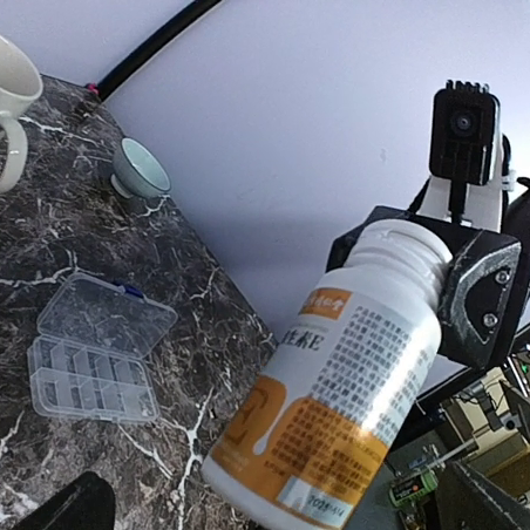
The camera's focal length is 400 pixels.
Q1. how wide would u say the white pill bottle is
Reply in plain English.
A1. I'd say 46mm.

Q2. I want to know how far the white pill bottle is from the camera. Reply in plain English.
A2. Around 101mm.

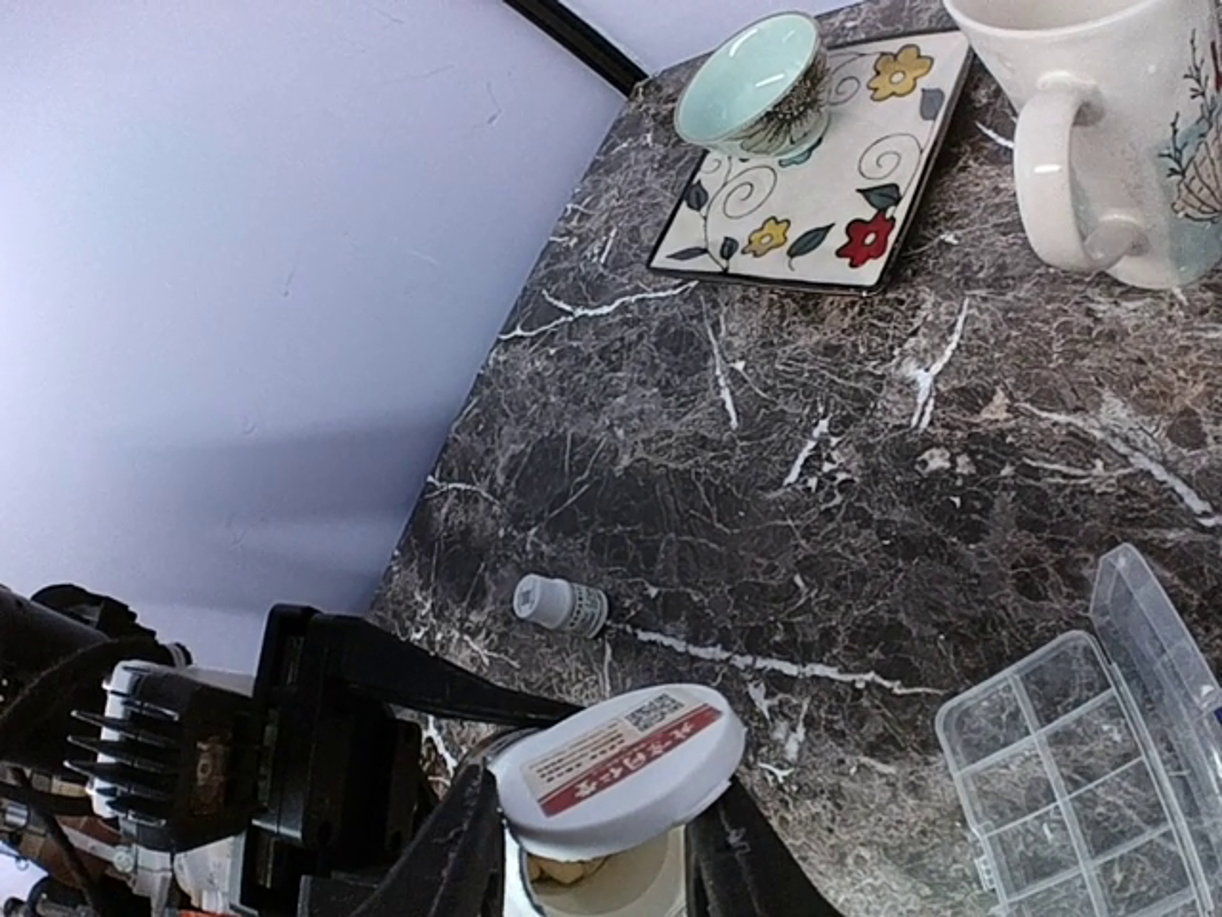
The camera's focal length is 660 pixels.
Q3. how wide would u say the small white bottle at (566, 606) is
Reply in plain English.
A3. I'd say 28mm.

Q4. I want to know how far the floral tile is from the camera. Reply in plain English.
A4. Around 356mm.

